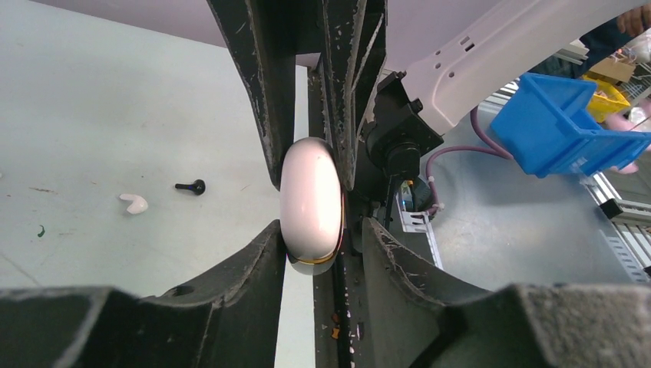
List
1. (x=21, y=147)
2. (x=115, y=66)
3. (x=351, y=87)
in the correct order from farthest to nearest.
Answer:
1. (x=115, y=66)
2. (x=21, y=147)
3. (x=351, y=87)

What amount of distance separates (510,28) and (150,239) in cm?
37.0

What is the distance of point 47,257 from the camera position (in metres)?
0.281

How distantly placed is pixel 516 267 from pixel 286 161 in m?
0.424

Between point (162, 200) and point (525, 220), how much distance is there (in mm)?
505

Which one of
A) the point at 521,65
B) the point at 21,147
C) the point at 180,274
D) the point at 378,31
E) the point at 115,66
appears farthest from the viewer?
the point at 115,66

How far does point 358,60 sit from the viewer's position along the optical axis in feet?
0.446

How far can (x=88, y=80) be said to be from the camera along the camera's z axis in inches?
16.30

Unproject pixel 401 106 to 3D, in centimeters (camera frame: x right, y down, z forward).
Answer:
(7.1, -7.6, 31.8)

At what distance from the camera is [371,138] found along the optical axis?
0.336 m

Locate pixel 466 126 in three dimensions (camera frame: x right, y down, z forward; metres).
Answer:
(0.261, -0.111, 0.621)

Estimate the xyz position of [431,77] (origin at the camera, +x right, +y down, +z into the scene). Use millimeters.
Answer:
(96, -100, 306)

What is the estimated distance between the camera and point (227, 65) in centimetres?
51.8

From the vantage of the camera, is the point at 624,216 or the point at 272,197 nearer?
the point at 272,197

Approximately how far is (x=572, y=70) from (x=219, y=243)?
4.315 ft

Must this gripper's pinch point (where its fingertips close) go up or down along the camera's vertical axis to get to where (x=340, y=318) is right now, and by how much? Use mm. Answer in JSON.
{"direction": "down", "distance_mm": 117}

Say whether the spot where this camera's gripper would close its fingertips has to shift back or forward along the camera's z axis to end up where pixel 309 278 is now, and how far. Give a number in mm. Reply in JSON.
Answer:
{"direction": "forward", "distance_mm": 193}

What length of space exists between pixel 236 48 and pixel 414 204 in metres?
0.370

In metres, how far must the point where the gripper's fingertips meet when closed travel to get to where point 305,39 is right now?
0.093

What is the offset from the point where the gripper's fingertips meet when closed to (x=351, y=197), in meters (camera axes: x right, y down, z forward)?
(0.032, -0.002, 0.261)

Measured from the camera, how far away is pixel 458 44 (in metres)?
0.297

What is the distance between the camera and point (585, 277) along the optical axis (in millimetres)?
466

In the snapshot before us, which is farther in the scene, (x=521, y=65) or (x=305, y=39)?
(x=521, y=65)

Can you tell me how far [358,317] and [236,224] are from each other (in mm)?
159

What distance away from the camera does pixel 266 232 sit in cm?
12.3

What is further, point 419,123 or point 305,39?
point 419,123

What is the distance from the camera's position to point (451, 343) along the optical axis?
0.139 ft
